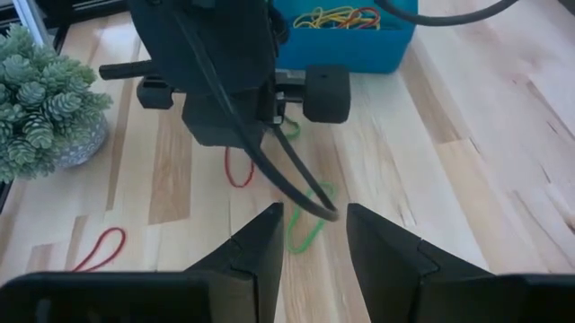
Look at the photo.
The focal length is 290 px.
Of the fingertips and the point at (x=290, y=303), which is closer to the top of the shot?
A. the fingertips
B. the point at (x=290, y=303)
A
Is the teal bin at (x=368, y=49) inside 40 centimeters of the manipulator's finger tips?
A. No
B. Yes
B
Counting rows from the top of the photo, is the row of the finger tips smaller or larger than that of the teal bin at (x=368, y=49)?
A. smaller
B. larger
B
